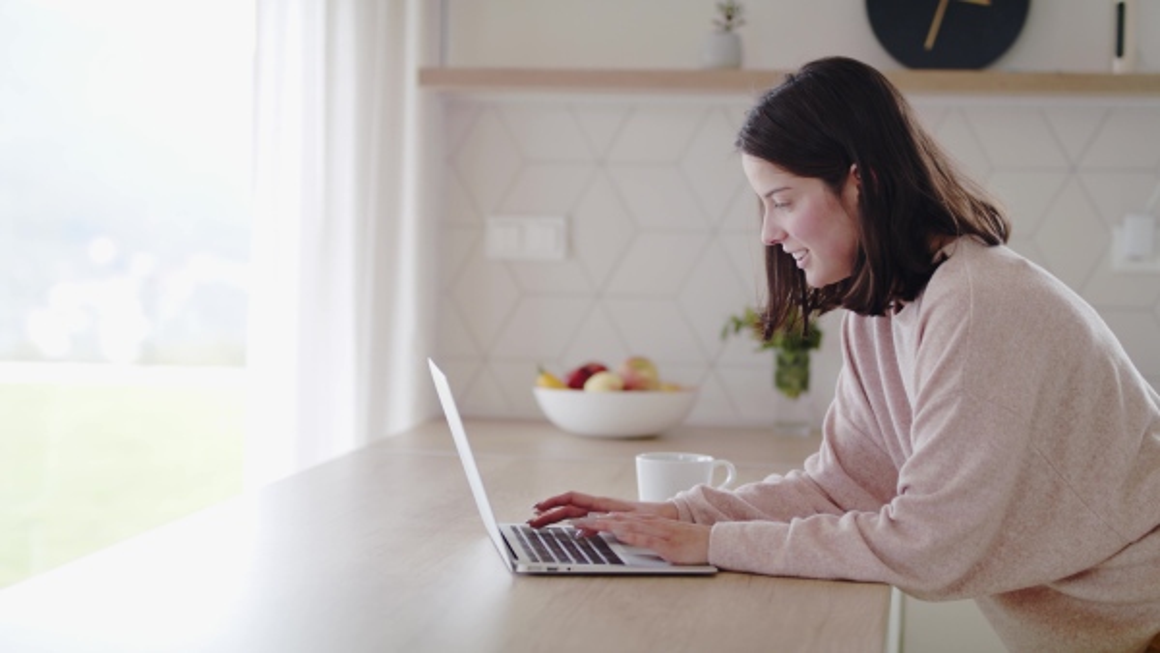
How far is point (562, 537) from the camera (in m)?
1.492
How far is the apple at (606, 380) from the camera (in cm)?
259.4
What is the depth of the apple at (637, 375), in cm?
264.5
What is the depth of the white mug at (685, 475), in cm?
179.6
